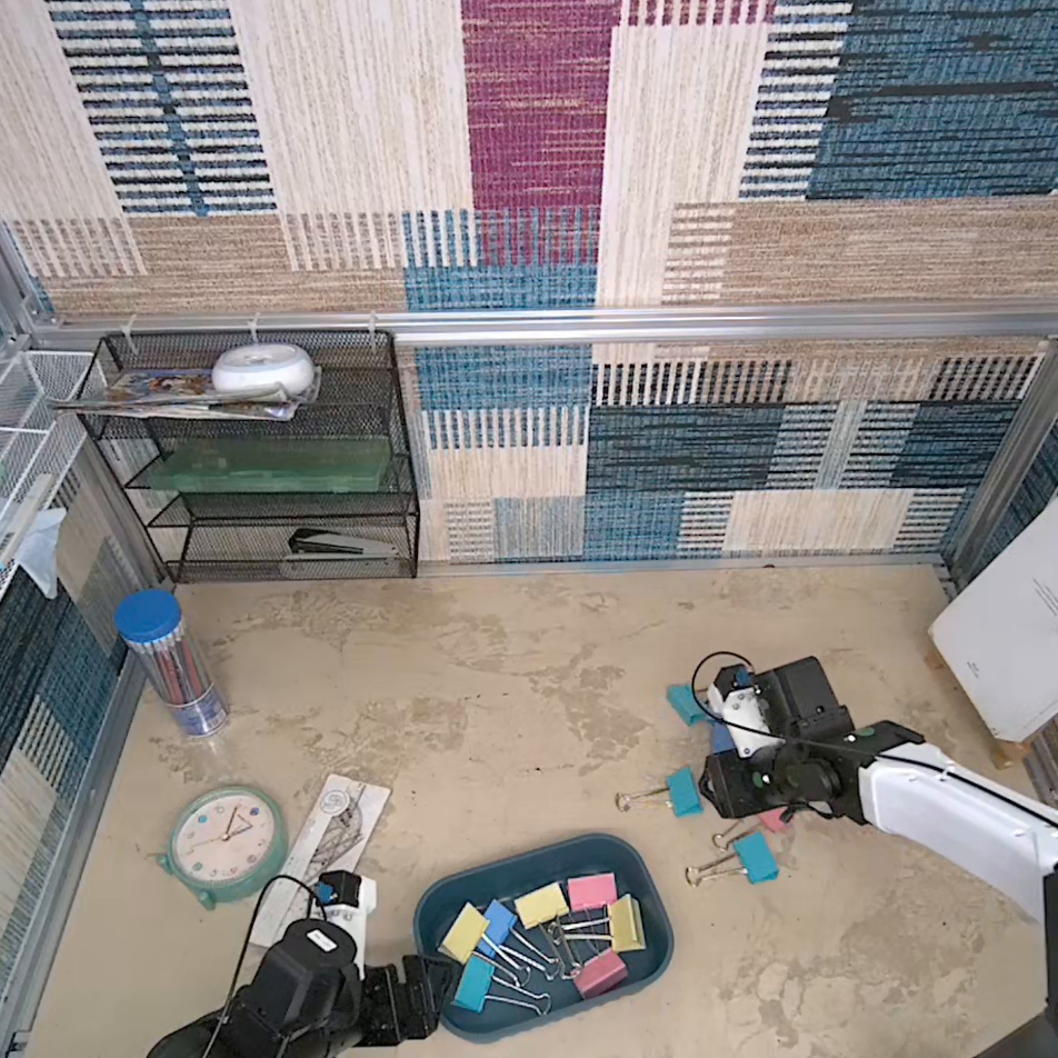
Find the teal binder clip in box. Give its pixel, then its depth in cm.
(477, 975), 84.5 cm
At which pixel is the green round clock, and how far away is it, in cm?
(228, 842), 93.6 cm
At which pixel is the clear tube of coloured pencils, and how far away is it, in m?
(149, 621), 0.929 m
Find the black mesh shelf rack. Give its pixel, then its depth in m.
(283, 456), 1.086 m
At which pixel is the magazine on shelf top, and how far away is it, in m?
(272, 388), 0.807 m
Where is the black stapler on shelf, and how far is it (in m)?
(305, 539), 1.117 m
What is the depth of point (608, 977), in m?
0.841
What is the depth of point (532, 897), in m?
0.898
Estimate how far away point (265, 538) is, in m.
1.205
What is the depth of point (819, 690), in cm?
73.6
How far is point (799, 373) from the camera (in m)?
1.045
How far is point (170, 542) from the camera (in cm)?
120.1
